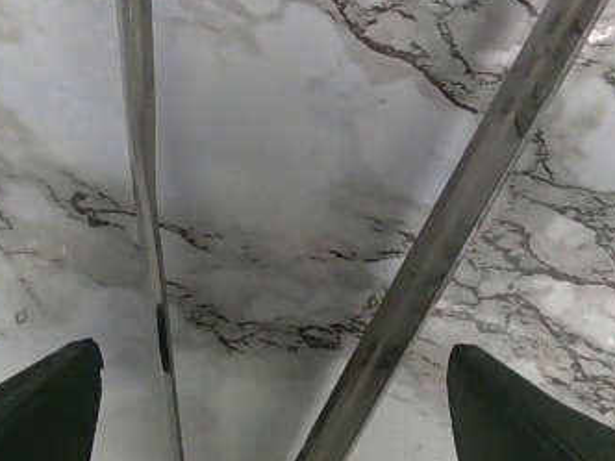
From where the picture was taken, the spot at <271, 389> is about 17.5 centimeters away.
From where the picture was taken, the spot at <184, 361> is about 17.1 centimeters away.
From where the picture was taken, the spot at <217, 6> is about 14.9 centimeters away.
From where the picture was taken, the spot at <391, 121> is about 15.9 centimeters away.
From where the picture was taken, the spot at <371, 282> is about 16.9 centimeters away.
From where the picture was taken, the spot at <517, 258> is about 17.0 centimeters away.
